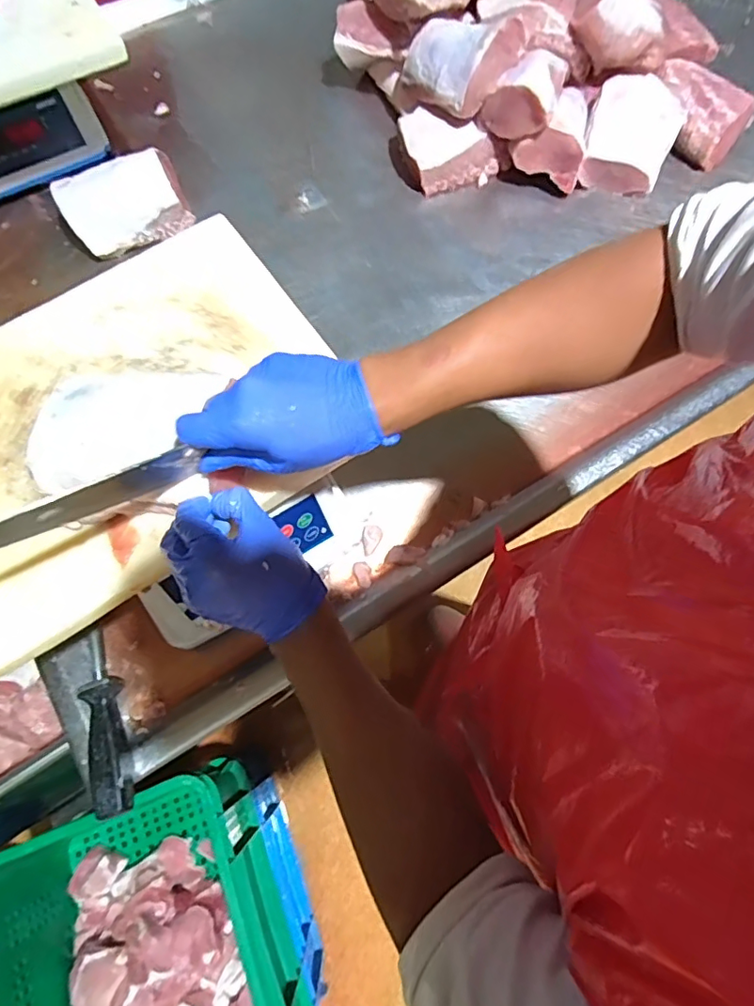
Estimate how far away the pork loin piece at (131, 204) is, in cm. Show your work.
Opposite edges: (68, 226), (178, 183)
Actual span ≈ 16.6 cm
Span in the image = √((178 - 68)² + (226 - 183)²) = 118 px
Focal length ≈ 530 px
Distance from the camera = focal length · actual span / span in the image = 530 · 16.6 / 118 = 74.6 cm
